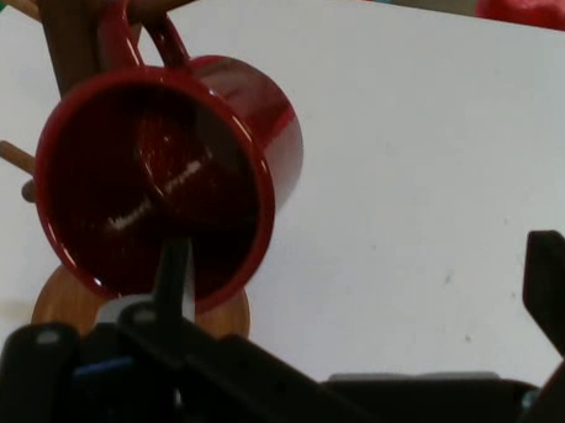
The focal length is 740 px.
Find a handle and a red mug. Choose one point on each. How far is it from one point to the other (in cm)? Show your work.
Handle: at (117, 52), depth ≈ 29.2 cm
Red mug: at (181, 148), depth ≈ 36.4 cm
Difference across the image ≈ 4.5 cm
Depth difference = 36.4 - 29.2 = 7.2 cm
Straight-line distance = √(difference across the image² + depth difference²) = √(4.5² + 7.2²) = 8.5 cm
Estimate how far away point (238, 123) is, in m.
0.268
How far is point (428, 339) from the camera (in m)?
0.504
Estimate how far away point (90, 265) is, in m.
0.309
